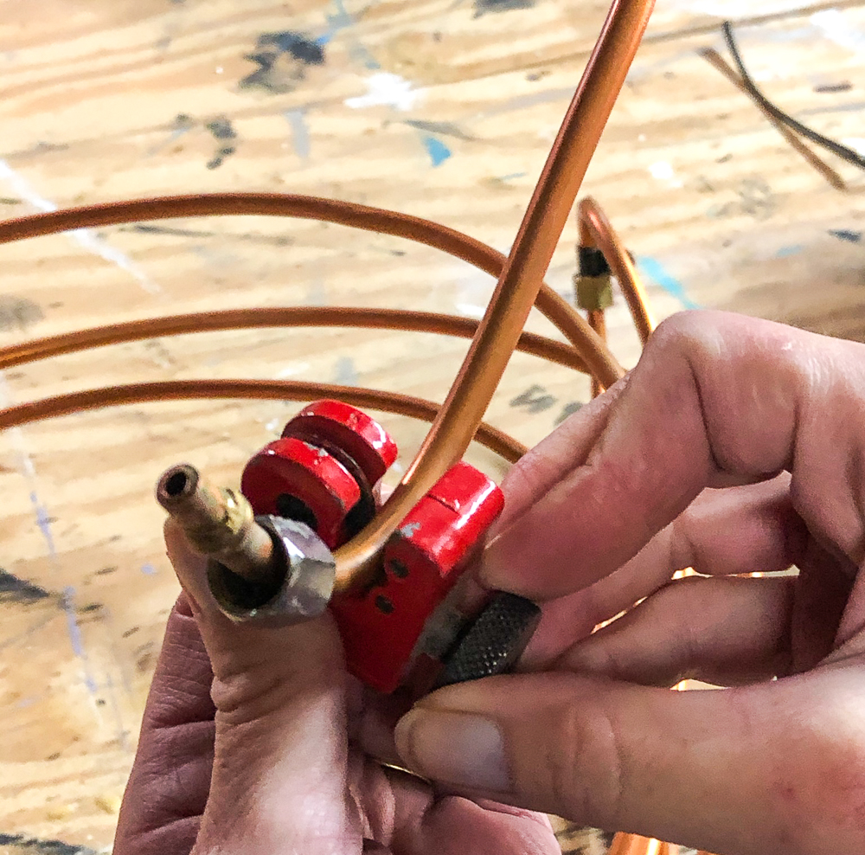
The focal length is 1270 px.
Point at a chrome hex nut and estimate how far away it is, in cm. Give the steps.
Position in the image: (292, 585)
Edges: (221, 610), (330, 552)
Size in the image = sqrt((330 - 221)**2 + (610 - 552)**2) = 123 px
True size ~ 2.0 cm
Depth = focal length * true size / size in the image = 1270 * 2.0 / 123 = 20.7 cm
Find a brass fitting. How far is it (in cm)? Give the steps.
Position in the image: (220, 524)
Edges: (163, 472), (278, 580)
Size in the image = sqrt((278 - 163)**2 + (580 - 472)**2) = 158 px
True size ~ 2.3 cm
Depth = focal length * true size / size in the image = 1270 * 2.3 / 158 = 18.5 cm
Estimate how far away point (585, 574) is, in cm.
26.6
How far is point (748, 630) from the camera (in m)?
0.285
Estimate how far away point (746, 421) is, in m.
0.262
